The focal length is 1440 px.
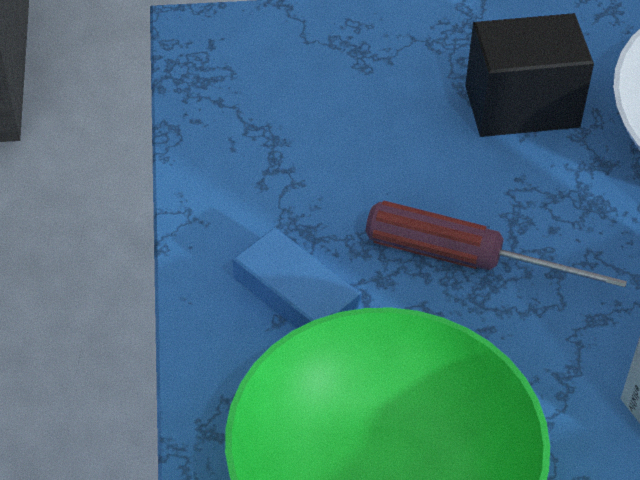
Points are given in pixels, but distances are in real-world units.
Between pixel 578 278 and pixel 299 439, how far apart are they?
7.05 inches

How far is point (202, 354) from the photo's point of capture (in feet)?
2.362

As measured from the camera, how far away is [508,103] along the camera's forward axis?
79.8 centimetres

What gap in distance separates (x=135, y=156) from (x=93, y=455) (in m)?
0.505

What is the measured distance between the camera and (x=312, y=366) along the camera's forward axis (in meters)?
0.687

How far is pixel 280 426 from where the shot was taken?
675 mm

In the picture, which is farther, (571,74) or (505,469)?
(571,74)

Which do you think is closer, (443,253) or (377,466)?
(377,466)

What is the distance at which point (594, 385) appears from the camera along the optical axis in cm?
71.0

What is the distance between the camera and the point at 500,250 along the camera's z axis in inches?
29.45

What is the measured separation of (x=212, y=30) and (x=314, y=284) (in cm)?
21.9

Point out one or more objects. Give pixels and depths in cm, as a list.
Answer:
- block [293, 280]: 72.8 cm

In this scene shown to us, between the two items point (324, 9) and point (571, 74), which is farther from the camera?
point (324, 9)

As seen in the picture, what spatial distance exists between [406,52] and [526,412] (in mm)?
283

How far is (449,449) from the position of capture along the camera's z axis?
68.1 centimetres

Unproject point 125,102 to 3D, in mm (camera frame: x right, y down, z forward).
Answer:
(-294, -208, 2168)

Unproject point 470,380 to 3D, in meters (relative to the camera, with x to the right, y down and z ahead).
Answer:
(0.072, 0.067, 0.683)

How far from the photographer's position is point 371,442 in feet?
2.242
